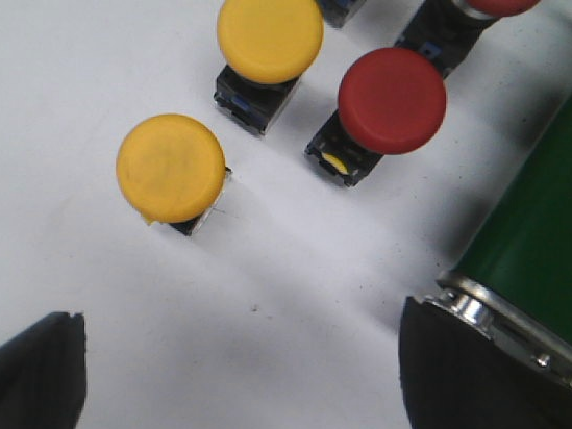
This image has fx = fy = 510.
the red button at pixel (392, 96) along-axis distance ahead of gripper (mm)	90
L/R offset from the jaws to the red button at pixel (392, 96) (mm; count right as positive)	55
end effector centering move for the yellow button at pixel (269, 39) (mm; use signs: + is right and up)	11, 71
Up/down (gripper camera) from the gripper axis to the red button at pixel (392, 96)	up
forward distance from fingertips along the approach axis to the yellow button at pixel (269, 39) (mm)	98
